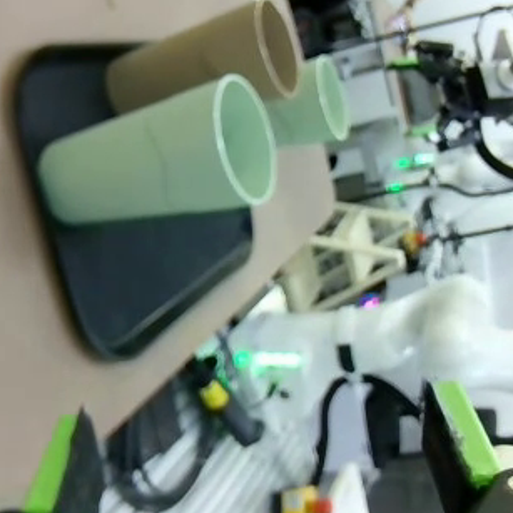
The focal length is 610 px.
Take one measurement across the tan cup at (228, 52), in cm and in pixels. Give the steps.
Real size ≈ 16.9 cm
Endpoints: (111, 64), (297, 46)
Size in the image = √((297 - 111)² + (64 - 46)²) = 187 px
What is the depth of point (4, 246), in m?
0.403
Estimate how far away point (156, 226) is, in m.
0.570
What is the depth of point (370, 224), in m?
2.215
